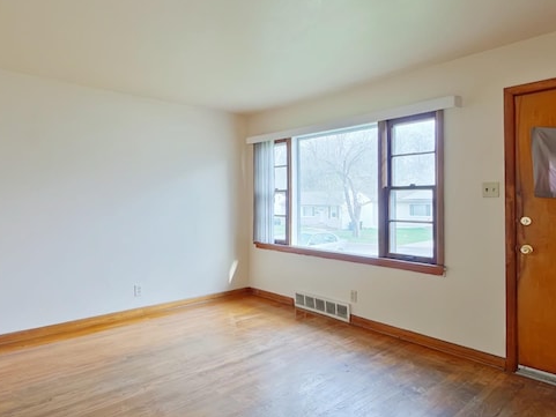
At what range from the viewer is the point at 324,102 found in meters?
4.35

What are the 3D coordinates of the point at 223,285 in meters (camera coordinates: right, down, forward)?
(-0.74, 1.04, 5.10)

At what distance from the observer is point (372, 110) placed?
388cm

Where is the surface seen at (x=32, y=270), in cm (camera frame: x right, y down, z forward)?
(-235, 60, 353)

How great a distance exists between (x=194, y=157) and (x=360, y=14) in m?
2.88

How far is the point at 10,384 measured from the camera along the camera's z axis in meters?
2.67

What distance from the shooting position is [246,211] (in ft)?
17.6

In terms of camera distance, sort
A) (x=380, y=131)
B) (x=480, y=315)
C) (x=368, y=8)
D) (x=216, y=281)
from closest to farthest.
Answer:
(x=368, y=8), (x=480, y=315), (x=380, y=131), (x=216, y=281)

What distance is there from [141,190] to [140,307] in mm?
1349

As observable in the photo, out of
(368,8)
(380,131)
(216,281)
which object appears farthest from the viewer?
(216,281)

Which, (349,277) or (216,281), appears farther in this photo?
(216,281)

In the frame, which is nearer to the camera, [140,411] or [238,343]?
[140,411]

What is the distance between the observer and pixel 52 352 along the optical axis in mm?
3230

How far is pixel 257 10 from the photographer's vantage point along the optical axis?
2.34 metres

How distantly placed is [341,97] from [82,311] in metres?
3.57

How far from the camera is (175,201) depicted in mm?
4571

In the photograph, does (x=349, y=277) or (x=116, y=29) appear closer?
(x=116, y=29)

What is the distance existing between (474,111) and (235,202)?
3116mm

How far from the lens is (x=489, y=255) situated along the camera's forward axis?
312cm

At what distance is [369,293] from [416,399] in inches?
55.6

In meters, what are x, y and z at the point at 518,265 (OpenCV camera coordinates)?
(1.84, 0.43, 3.00)

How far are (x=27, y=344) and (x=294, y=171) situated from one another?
11.1 feet

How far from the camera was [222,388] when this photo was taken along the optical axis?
2.67 metres
